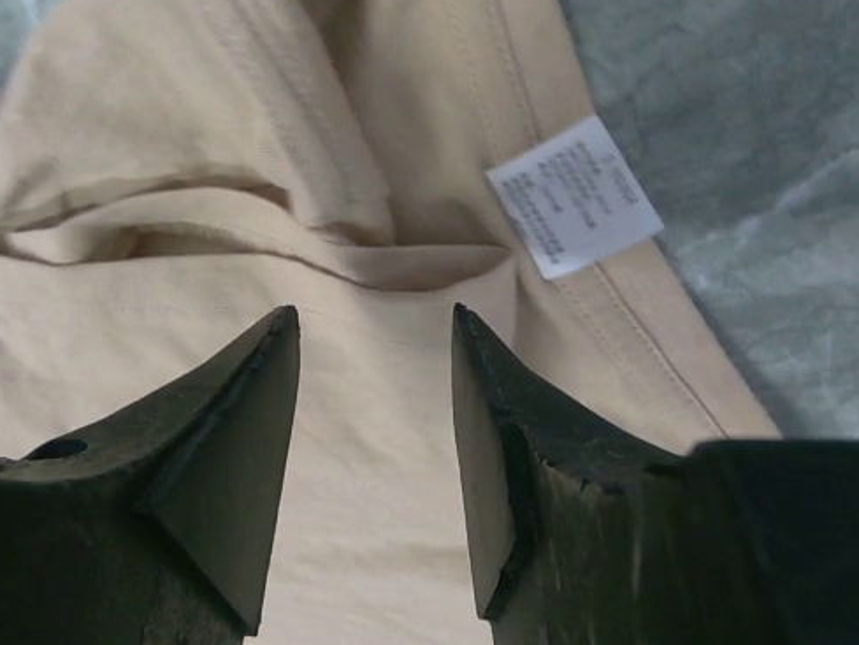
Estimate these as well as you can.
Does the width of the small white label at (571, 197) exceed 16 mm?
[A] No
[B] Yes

B

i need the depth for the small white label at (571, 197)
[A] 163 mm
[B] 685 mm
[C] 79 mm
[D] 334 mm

A

